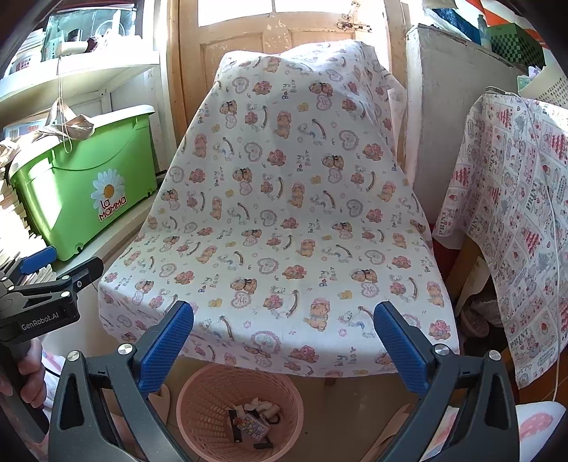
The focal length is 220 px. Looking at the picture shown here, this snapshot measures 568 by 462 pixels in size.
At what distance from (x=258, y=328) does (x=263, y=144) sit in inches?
11.51

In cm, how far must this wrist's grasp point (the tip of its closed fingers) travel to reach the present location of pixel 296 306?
13.3

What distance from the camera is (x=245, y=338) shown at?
0.730 feet

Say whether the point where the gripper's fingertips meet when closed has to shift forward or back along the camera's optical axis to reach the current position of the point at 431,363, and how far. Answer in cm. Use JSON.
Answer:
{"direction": "back", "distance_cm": 7.5}

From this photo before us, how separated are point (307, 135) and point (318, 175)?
7.4 cm

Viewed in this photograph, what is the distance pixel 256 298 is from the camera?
10.56 inches

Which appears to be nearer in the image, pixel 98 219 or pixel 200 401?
pixel 200 401

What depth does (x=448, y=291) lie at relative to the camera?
0.526 m

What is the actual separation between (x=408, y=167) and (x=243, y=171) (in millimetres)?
418

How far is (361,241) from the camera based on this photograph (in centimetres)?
35.3

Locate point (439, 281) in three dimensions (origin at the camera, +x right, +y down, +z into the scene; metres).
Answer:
(0.229, 0.062, 0.258)

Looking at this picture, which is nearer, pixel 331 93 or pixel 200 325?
pixel 200 325

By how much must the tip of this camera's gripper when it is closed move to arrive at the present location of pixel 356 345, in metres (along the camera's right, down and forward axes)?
(0.075, 0.075, 0.072)

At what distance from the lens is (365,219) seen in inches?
15.73

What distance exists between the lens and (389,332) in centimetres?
8.5

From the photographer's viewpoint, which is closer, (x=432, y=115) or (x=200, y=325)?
(x=200, y=325)

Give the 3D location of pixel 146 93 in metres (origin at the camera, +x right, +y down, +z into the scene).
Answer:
(-0.443, -0.469, 0.478)

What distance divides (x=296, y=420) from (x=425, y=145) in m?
0.641

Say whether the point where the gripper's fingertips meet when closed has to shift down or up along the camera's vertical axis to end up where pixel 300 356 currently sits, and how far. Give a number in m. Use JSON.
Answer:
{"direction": "down", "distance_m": 0.089}

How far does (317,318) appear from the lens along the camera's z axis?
23.7 centimetres

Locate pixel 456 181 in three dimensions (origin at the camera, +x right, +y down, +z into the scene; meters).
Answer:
(0.369, -0.123, 0.346)

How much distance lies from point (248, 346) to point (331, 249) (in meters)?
0.197

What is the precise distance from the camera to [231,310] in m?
0.252

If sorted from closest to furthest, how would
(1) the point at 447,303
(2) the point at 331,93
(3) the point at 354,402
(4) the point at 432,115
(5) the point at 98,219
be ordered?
(1) the point at 447,303, (2) the point at 331,93, (4) the point at 432,115, (5) the point at 98,219, (3) the point at 354,402

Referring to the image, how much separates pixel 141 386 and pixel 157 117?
2.268 feet

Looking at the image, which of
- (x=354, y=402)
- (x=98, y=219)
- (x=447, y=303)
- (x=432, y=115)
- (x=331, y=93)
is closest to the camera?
(x=447, y=303)

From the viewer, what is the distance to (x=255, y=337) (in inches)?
8.71
